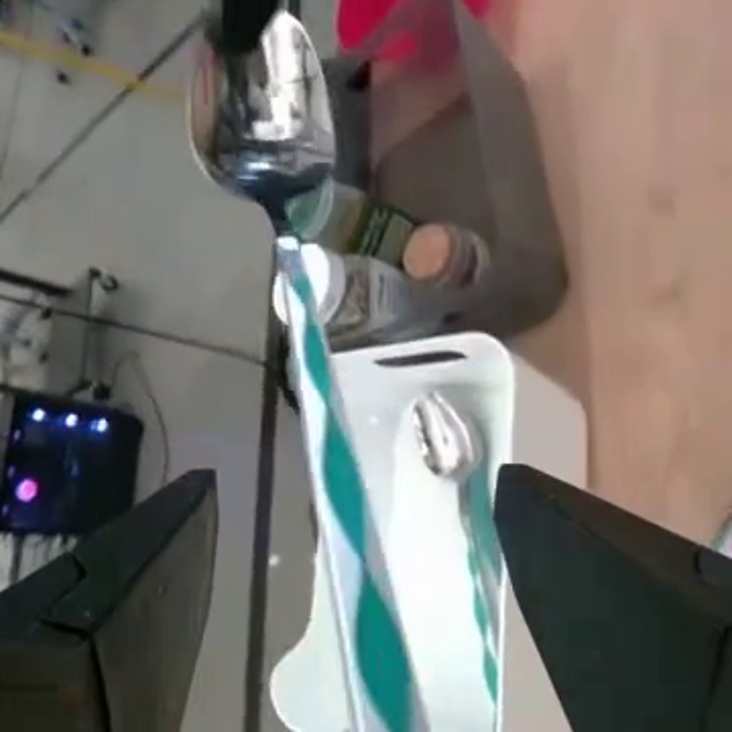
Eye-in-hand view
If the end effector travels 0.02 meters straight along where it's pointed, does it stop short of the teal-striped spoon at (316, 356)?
yes

